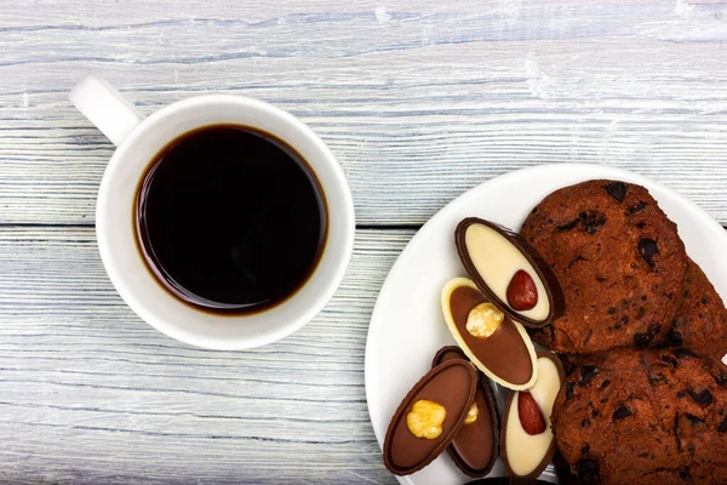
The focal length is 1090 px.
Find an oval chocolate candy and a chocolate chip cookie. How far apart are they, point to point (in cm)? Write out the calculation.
Oval chocolate candy: at (478, 431), depth: about 40.5 cm
Chocolate chip cookie: at (608, 266), depth: about 39.3 cm
Offset in the image plane: about 7.7 cm
Depth offset = 40.5 - 39.3 = 1.2 cm
Distance = sqrt(offset in the image plane^2 + depth offset^2) = sqrt(7.7^2 + 1.2^2) = 7.8 cm
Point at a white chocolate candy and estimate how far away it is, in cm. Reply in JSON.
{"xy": [516, 435], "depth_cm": 40.3}
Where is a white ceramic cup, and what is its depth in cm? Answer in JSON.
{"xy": [121, 211], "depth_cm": 36.5}
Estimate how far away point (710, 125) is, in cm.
43.3
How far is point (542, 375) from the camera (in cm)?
40.5
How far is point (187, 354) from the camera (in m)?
0.430
